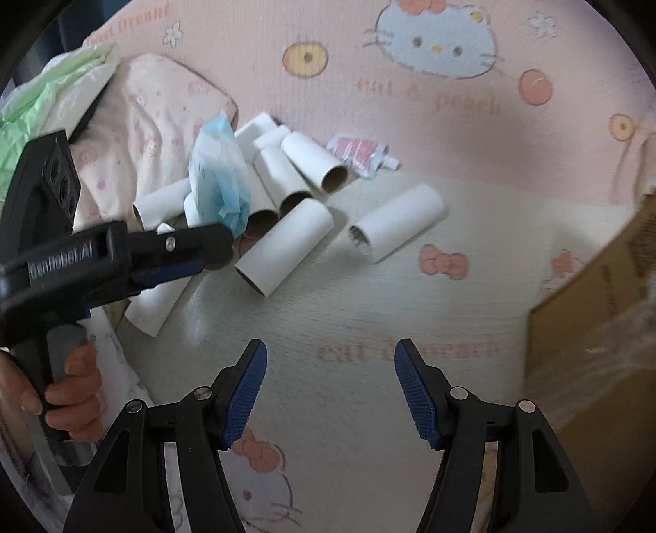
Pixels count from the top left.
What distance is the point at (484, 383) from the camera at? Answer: 17.1 centimetres.
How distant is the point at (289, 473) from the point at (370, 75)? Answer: 45.8 centimetres.
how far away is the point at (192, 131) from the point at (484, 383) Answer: 47.6 centimetres.
